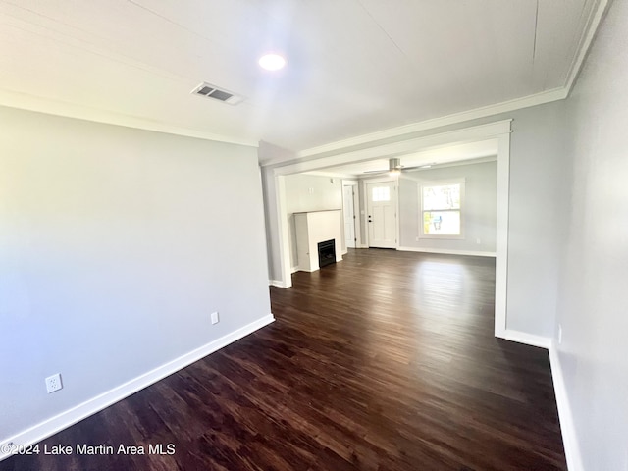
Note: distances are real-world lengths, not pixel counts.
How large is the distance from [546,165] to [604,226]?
159 centimetres

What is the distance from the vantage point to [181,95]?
197 cm

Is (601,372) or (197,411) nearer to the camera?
(601,372)

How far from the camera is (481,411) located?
1827 millimetres

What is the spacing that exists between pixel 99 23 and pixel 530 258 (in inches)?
137

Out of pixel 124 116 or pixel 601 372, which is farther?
pixel 124 116

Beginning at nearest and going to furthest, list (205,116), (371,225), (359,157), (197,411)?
(197,411), (205,116), (359,157), (371,225)

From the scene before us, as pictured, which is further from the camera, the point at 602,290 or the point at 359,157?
the point at 359,157

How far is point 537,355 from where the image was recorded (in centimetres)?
241

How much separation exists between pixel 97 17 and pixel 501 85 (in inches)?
102

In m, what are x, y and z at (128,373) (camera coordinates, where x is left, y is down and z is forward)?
(1.59, 1.18, 2.27)

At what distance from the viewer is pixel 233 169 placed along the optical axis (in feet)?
9.97

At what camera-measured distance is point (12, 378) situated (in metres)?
1.76

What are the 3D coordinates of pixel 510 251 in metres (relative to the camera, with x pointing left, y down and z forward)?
(-1.92, 0.16, 2.59)

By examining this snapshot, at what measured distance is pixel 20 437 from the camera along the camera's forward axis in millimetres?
1788

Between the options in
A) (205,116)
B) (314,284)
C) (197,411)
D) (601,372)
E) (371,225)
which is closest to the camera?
(601,372)

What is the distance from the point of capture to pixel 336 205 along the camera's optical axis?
7398 mm

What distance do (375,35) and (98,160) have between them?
2.18 metres

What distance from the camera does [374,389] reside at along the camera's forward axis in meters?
2.12

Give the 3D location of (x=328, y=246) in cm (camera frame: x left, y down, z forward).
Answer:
(-35, 27, 646)

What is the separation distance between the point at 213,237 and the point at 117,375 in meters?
1.43

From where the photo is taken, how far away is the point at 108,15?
1148 mm

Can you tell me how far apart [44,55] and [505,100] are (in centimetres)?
331
